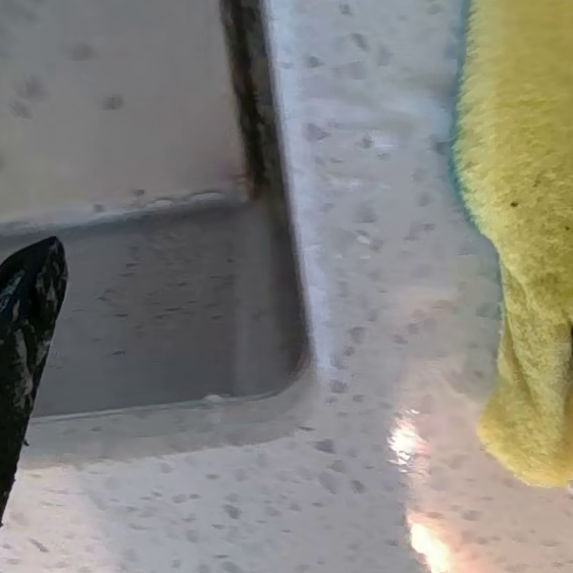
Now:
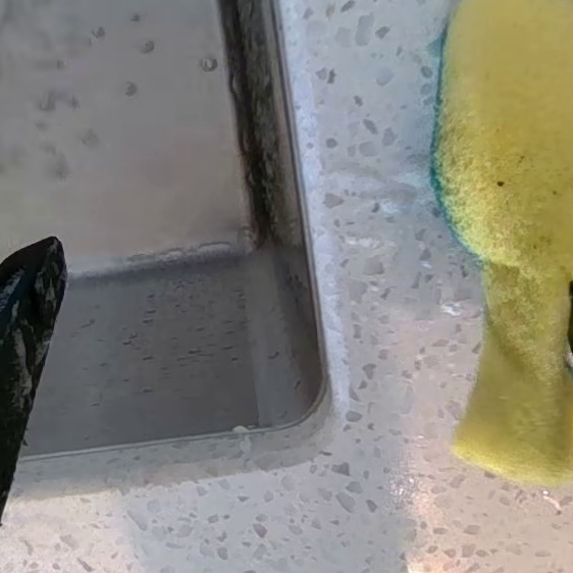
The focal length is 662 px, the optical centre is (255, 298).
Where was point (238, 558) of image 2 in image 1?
[208, 541]
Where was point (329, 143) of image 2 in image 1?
[311, 62]
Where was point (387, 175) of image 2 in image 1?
[381, 102]
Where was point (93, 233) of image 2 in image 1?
[77, 183]
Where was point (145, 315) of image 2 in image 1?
[126, 269]
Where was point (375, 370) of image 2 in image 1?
[364, 335]
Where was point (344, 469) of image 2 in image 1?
[327, 446]
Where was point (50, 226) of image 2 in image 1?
[31, 173]
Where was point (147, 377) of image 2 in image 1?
[120, 337]
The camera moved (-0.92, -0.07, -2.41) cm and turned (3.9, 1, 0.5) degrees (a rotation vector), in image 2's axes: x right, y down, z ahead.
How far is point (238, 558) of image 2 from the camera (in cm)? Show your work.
In image 1: (208, 541)
Lens distortion: small
With the camera's turn undone = (208, 541) rotated by (-3.9, -1, -0.5) degrees = (197, 594)
Disparity in x = 197 - 238 = -41 px
Pixels from centre = 197 - 255 = -58 px
Depth = (focal length * move right - pixels from centre * move ahead) / disparity = (662 * (-0.92) - (-58) * (-2.41)) / (-41) = (-609.04 - 139.78) / (-41) = -748.82 / (-41) = 18.3 cm
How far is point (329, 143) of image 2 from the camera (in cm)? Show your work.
In image 1: (311, 62)
Lens distortion: small
With the camera's turn undone = (311, 62) rotated by (-3.9, -1, -0.5) degrees = (296, 112)
Disparity in x = 296 - 329 = -33 px
Pixels from centre = 296 - 255 = 41 px
Depth = (focal length * move right - pixels from centre * move ahead) / disparity = (662 * (-0.92) - 41 * (-2.41)) / (-33) = (-609.04 - (-98.81)) / (-33) = -510.23 / (-33) = 15.5 cm
